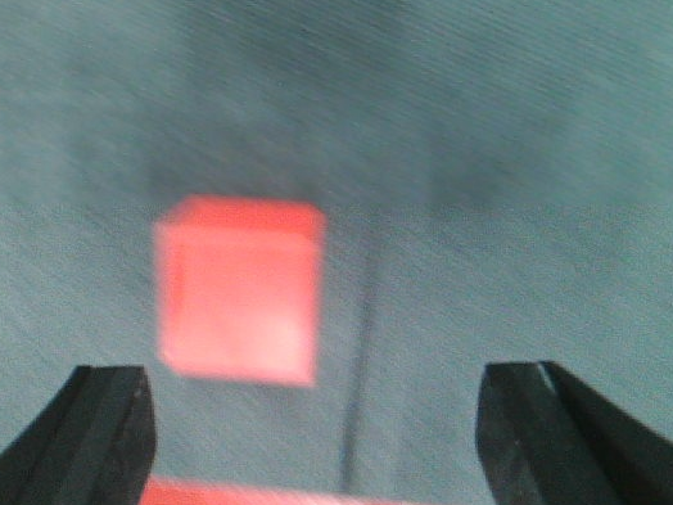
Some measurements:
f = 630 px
more remote of the surface at (552, 400) and the surface at (340, 395): The surface at (340, 395).
the surface at (14, 243) distance to camera: 0.170 metres.
depth reading for the surface at (479, 16): 0.150 metres.
